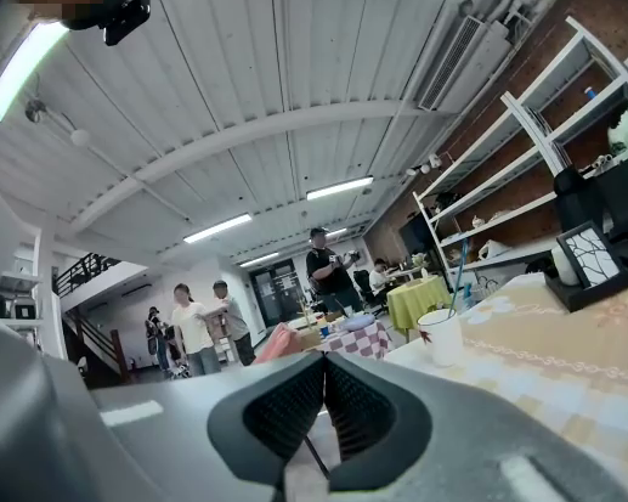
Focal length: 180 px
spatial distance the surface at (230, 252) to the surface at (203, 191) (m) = 2.56
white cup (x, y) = (440, 337)
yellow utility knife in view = N
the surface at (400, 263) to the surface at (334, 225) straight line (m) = 2.12
